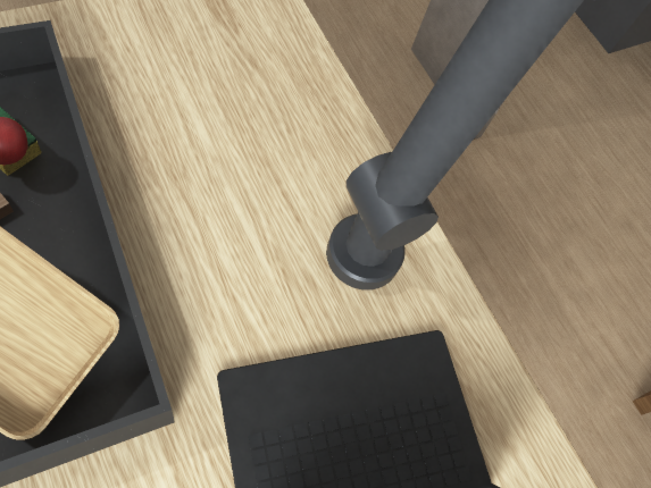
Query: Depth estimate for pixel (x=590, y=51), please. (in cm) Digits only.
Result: 225.9
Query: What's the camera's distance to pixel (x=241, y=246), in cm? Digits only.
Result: 87.1
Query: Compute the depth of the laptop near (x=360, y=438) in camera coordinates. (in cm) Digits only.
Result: 76.6
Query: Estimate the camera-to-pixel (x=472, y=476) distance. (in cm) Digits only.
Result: 76.9
